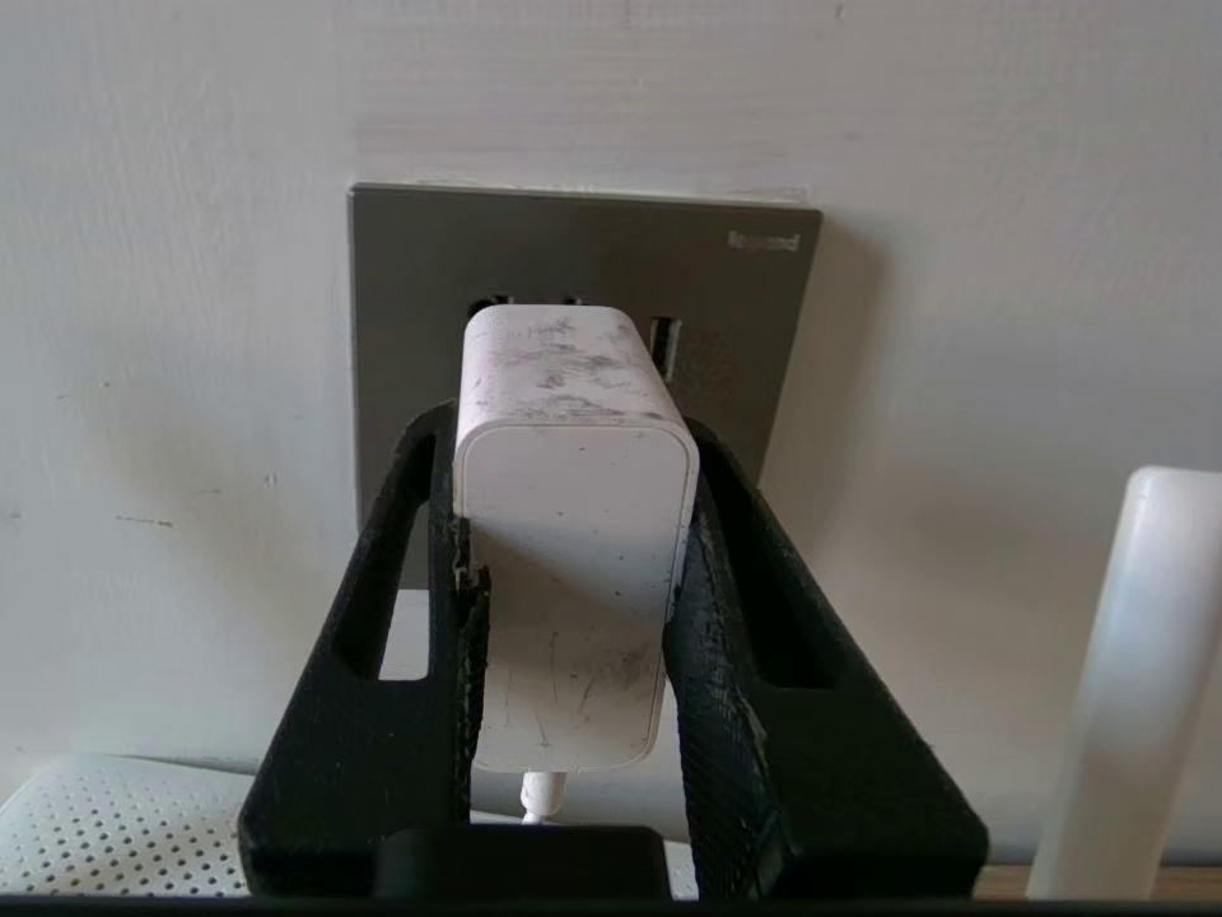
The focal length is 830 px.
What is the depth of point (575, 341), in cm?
12.1
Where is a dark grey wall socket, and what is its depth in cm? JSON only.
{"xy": [582, 254], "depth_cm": 16.2}
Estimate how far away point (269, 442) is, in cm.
18.8
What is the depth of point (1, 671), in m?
0.217
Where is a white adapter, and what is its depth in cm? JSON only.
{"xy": [572, 534], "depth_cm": 10.4}
